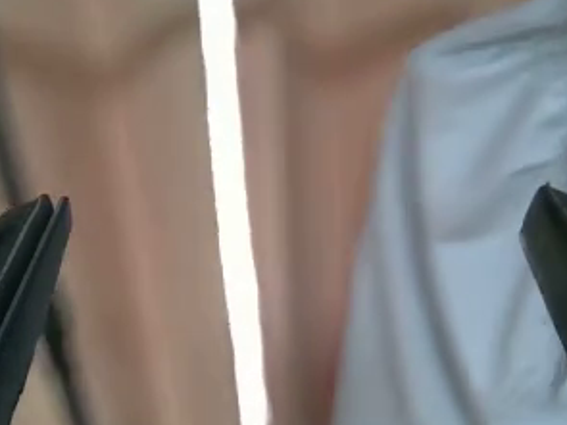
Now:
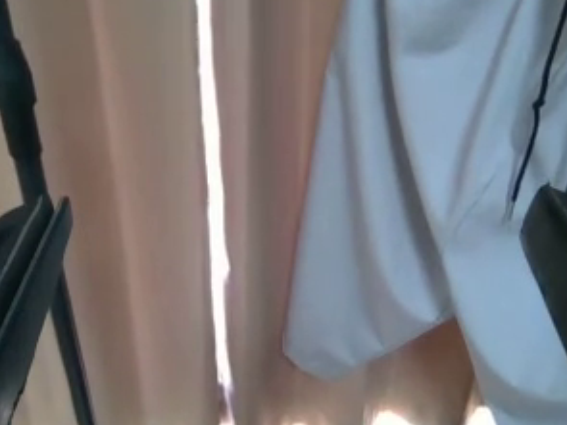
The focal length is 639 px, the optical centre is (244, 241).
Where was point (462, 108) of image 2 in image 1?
[500, 293]
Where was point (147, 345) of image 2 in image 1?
out of view
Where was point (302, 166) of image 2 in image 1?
[336, 316]
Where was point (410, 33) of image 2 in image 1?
[443, 223]
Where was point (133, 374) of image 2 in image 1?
out of view
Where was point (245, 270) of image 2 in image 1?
[282, 416]
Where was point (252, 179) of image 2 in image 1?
[287, 337]
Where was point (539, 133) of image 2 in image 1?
out of view
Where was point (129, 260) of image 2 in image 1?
[165, 401]
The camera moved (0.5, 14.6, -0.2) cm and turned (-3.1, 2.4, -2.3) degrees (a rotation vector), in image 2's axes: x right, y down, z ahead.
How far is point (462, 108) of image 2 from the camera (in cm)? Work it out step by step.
Match in image 1: (500, 293)
Lens distortion: small
With the camera's turn undone = (500, 293) rotated by (3.1, -2.4, 2.3) degrees = (467, 267)
Shift in y = 267 - 108 = 159 px
Pixels from centre = 267 - 241 = 26 px
Depth = (focal length * move down - pixels from centre * move ahead) / shift = (639 * 14.6 - 26 * (-0.2)) / 159 = (9329.4 - (-5.2)) / 159 = 9334.6 / 159 = 58.7 cm
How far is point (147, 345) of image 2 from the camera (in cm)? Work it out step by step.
Match in image 1: out of view, so can't triangulate
Depth by eye: about 101.8 cm
